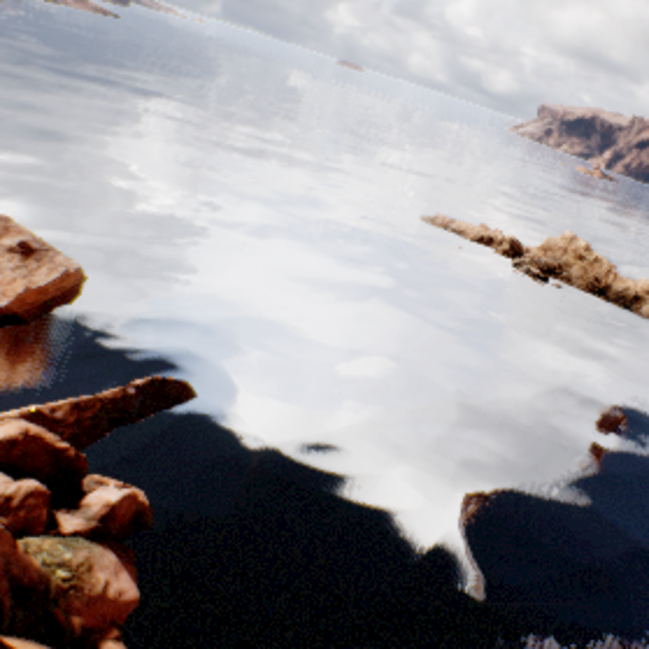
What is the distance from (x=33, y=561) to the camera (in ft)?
33.4

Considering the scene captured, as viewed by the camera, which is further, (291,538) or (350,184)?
(350,184)

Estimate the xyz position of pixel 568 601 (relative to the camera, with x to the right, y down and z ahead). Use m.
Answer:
(4.78, 5.35, 14.05)

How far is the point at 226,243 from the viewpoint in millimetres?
30709

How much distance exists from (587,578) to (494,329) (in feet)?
49.6

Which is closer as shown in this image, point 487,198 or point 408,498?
point 408,498

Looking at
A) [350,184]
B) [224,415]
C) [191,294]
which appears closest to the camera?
[224,415]

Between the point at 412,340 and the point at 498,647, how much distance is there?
13847 millimetres

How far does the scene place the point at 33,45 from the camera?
74.3 meters

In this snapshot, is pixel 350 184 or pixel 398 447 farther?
pixel 350 184

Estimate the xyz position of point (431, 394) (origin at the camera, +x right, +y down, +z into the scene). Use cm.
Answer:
(325, 202, 2168)

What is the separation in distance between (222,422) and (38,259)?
6.08 meters

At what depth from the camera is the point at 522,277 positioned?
127 feet

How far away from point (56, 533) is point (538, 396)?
626 inches

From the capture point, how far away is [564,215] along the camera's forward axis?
68964 mm

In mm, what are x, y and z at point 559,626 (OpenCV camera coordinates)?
(4336, 5506, 13291)

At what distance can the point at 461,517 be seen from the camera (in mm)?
15951

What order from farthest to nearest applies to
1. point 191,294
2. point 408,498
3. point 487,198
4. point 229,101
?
point 229,101 > point 487,198 > point 191,294 > point 408,498

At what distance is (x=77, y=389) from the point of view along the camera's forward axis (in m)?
17.4

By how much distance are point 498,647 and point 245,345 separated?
38.0 ft

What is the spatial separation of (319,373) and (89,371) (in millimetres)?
5926

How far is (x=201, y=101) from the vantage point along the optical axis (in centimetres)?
7126

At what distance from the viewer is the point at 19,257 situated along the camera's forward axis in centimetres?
1909
